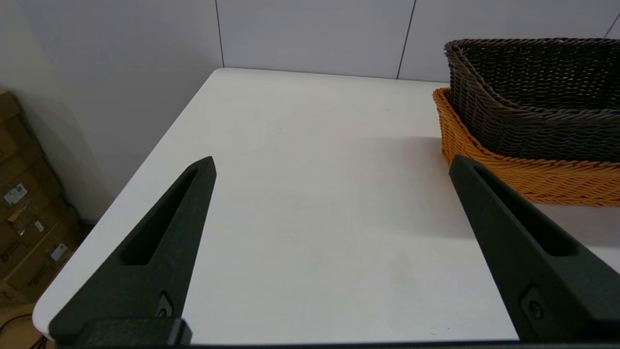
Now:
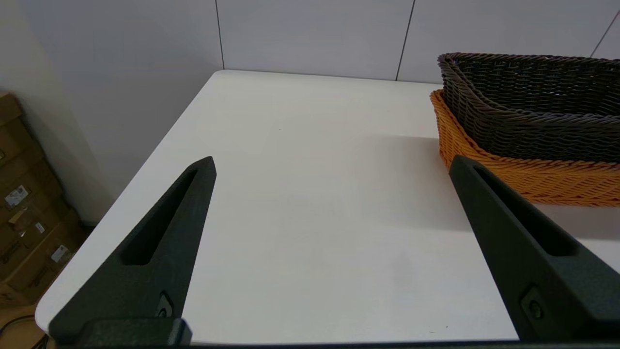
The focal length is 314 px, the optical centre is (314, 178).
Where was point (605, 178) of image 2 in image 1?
[609, 178]
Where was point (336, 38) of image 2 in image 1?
[337, 36]
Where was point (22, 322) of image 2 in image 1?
[22, 320]
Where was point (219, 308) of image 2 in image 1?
[219, 309]
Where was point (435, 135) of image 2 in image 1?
[437, 135]
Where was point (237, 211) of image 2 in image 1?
[237, 210]
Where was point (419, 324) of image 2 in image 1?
[421, 326]
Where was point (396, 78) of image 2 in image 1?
[397, 77]
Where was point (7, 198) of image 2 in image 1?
[5, 196]
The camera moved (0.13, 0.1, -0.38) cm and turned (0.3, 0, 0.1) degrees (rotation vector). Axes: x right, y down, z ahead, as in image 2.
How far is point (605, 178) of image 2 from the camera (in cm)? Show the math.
Same point in image 1: (609, 178)
Lens distortion: small
Corrected for the turn = (609, 178) rotated by (-0.3, 0, -0.1) degrees = (609, 179)
Disparity in x = 609 - 605 = 4 px, too small to triangulate
Depth: about 35.6 cm
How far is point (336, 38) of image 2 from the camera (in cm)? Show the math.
Same point in image 1: (337, 36)
Lens distortion: small
Corrected for the turn = (337, 36) rotated by (-0.3, 0, -0.1) degrees = (337, 38)
Disparity in x = 337 - 336 = 1 px, too small to triangulate
Depth: about 65.5 cm
